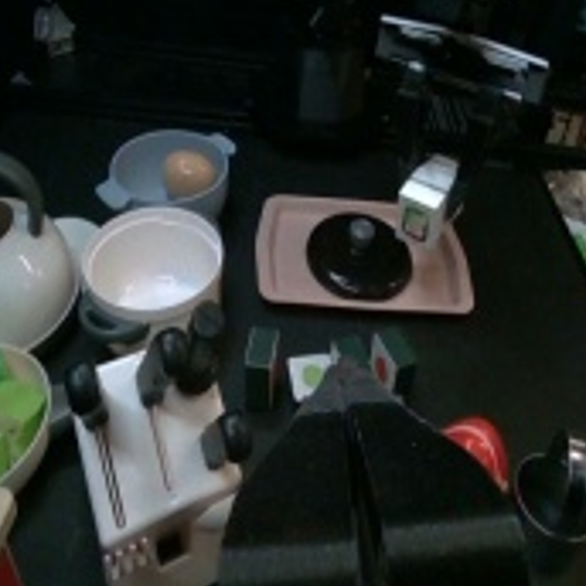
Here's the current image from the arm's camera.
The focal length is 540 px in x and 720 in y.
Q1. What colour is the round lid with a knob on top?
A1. Black

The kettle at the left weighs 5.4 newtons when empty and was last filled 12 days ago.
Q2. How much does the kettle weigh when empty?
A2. 5.4 newtons

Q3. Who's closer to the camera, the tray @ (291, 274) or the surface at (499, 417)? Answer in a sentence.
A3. Looking at the tray @ (291, 274) and the surface at (499, 417), the camera sits closer to the surface at (499, 417).

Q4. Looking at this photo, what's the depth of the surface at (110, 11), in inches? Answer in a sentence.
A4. From the look of it, the surface at (110, 11) is 36.4 inches from the camera.

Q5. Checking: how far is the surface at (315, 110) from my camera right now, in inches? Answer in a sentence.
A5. The distance between the camera and the surface at (315, 110) comes out to 30.1 inches.

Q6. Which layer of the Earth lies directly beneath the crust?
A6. The mantle

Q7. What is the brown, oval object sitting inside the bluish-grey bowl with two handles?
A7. An egg

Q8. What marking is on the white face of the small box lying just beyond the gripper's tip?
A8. It has a round green spot on it.

